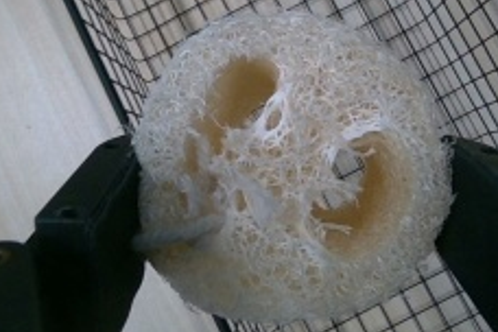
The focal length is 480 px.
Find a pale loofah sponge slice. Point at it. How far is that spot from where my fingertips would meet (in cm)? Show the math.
Where the fingertips would meet: pixel (283, 156), depth ≈ 11.2 cm
Pale loofah sponge slice: pixel (282, 243), depth ≈ 7.2 cm
Ahead = object depth − fingertip depth = 7.2 − 11.2 = -4.0 cm
Right of the fingertips ≈ -0.3 cm
Down from the fingertips ≈ 1.1 cm
Distance = √(ahead² + right² + down²) = √((-4.0)² + (-0.3)² + 1.1²) = 4.2 cm
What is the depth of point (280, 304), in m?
0.072
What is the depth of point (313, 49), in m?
0.076
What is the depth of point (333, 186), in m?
0.074
